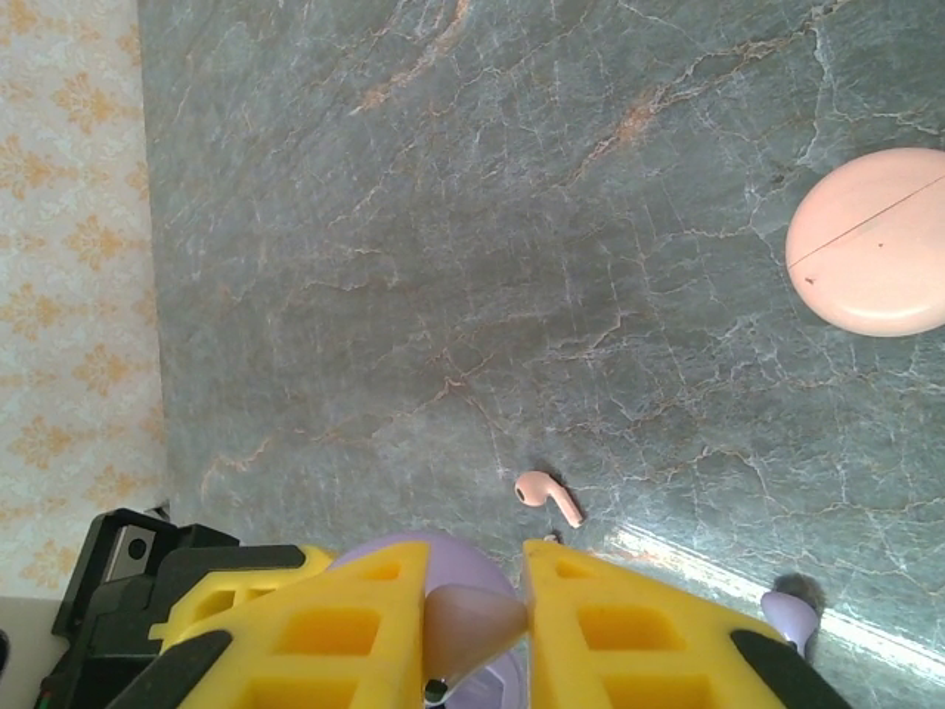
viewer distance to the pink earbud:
25 cm.
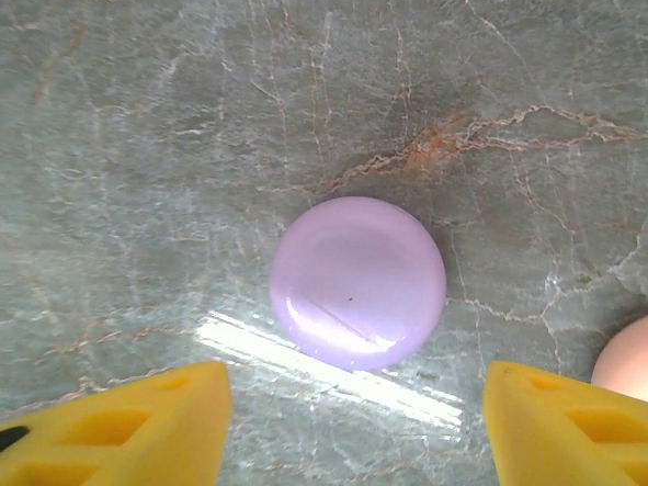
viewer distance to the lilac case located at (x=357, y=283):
11 cm.
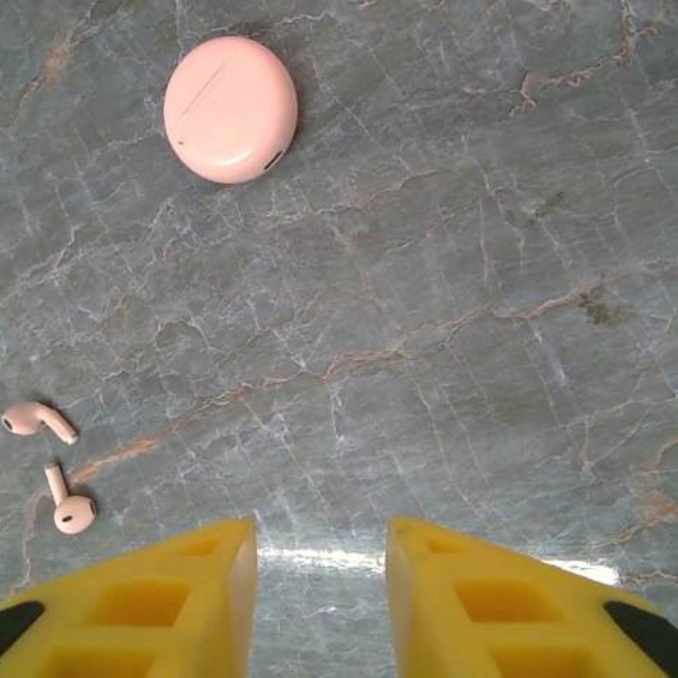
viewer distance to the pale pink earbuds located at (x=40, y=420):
25 cm.
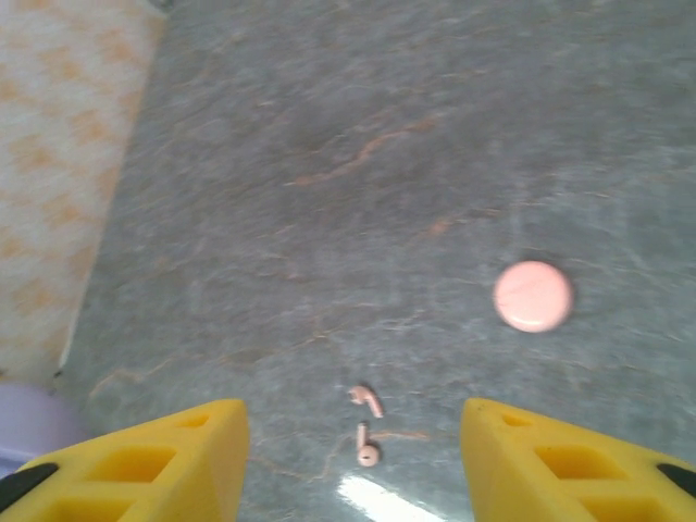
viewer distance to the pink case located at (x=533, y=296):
29 cm.
